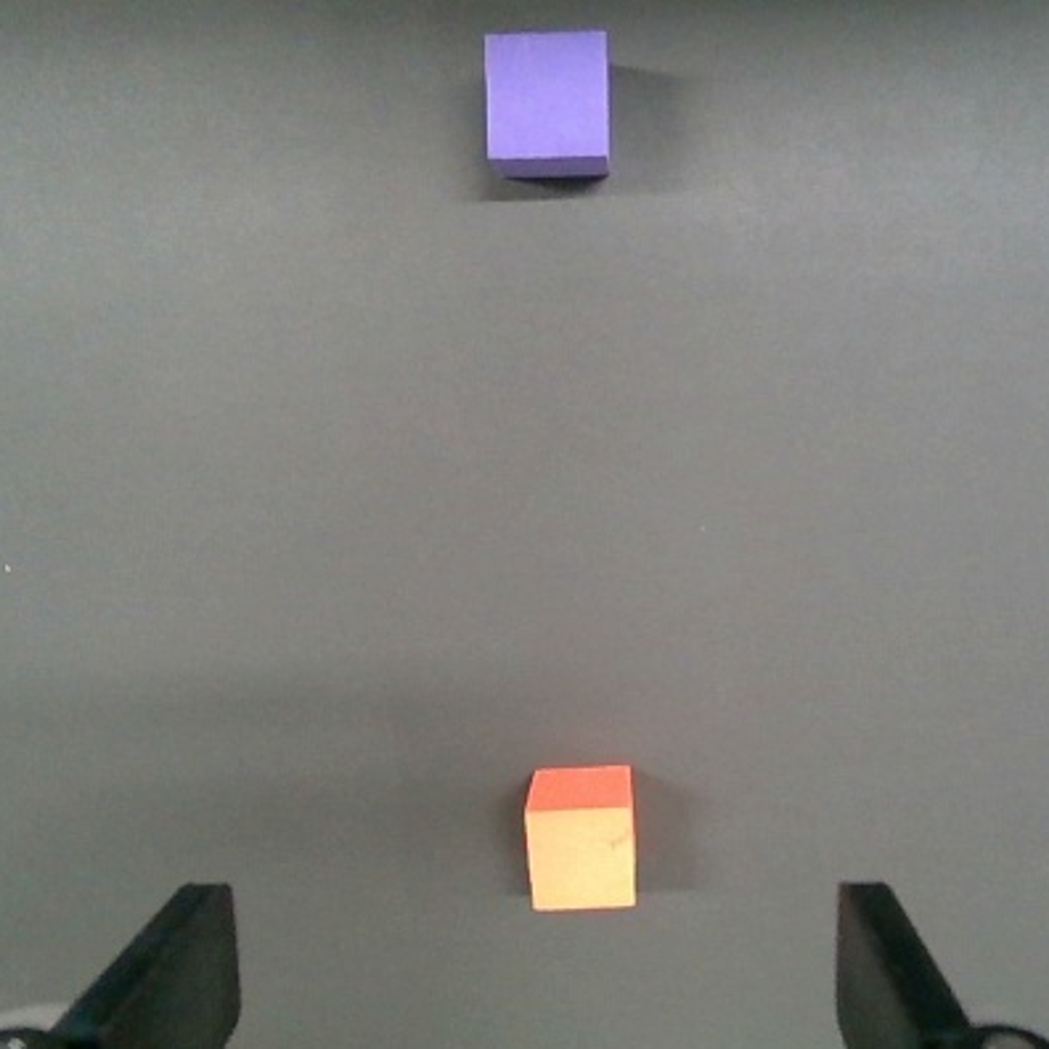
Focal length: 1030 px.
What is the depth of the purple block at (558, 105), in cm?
51.9
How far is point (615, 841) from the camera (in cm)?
58.8
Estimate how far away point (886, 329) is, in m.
0.580
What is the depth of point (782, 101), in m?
0.559
